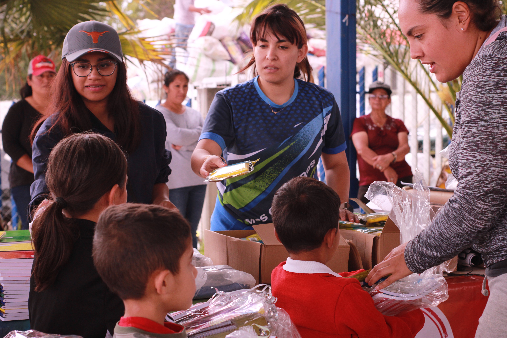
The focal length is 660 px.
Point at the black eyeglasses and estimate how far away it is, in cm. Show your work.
Pixel: (88, 67)
Endpoints: (72, 69), (115, 67)
Apparent span = √((115 − 72)² + (69 − 67)²) = 43 px
Actual span ≈ 13.7 cm
Distance = focal length × actual span / apparent span = 660 × 13.7 / 43 = 210.3 cm
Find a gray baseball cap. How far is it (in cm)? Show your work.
Pixel: (91, 41)
Endpoints: (63, 41), (119, 40)
Apparent span = √((119 − 63)² + (41 − 40)²) = 56 px
Actual span ≈ 17.3 cm
Distance = focal length × actual span / apparent span = 660 × 17.3 / 56 = 203.9 cm
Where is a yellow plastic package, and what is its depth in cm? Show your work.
Pixel: (231, 170)
Endpoints: (204, 180), (258, 159)
Apparent span = √((258 − 204)² + (180 − 159)²) = 58 px
Actual span ≈ 16.2 cm
Distance = focal length × actual span / apparent span = 660 × 16.2 / 58 = 184.3 cm
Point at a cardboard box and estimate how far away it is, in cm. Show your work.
Pixel: (259, 252)
Endpoints: (204, 247), (347, 260)
Apparent span = √((347 − 204)² + (260 − 247)²) = 144 px
Actual span ≈ 44.0 cm
Distance = focal length × actual span / apparent span = 660 × 44.0 / 144 = 201.7 cm
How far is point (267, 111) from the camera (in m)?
2.266
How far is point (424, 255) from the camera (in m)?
1.616
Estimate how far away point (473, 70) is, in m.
1.506
